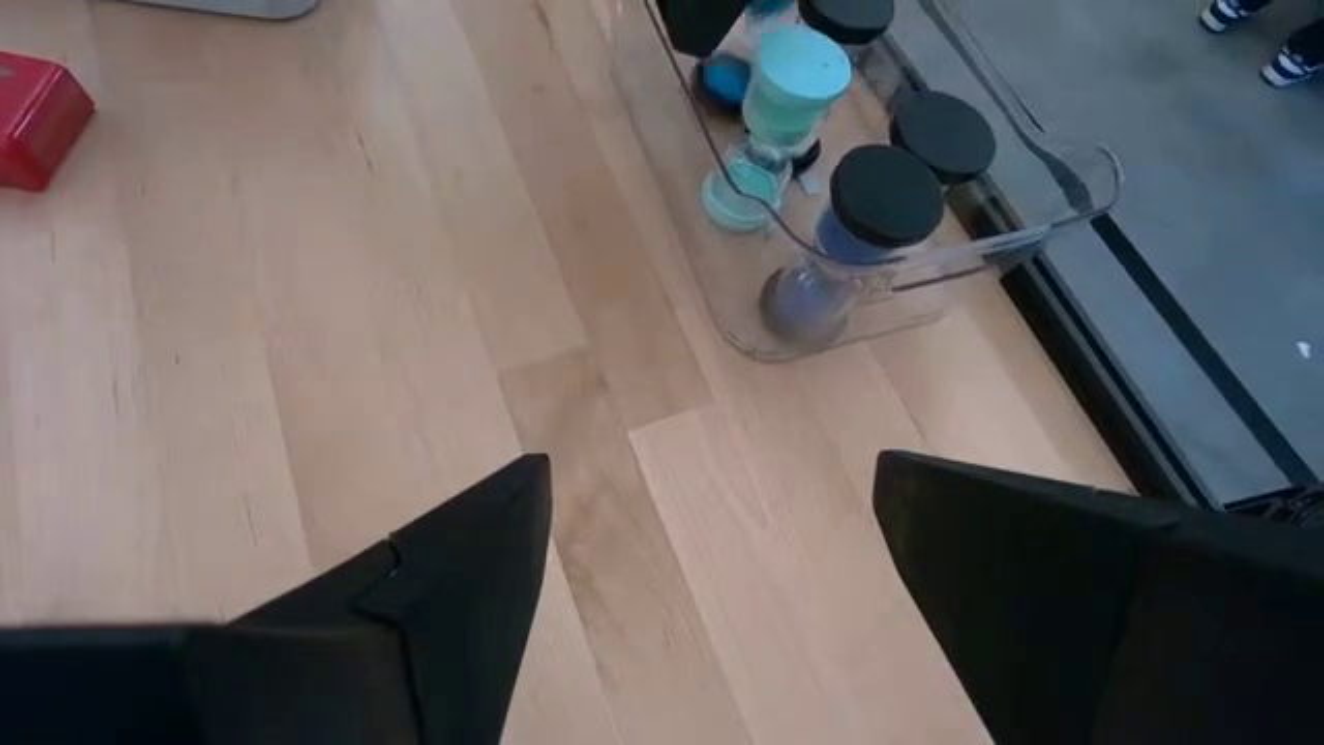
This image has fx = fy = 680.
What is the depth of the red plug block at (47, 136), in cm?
30.7
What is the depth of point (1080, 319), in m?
0.366
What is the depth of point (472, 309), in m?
0.326
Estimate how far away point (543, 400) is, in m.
0.313
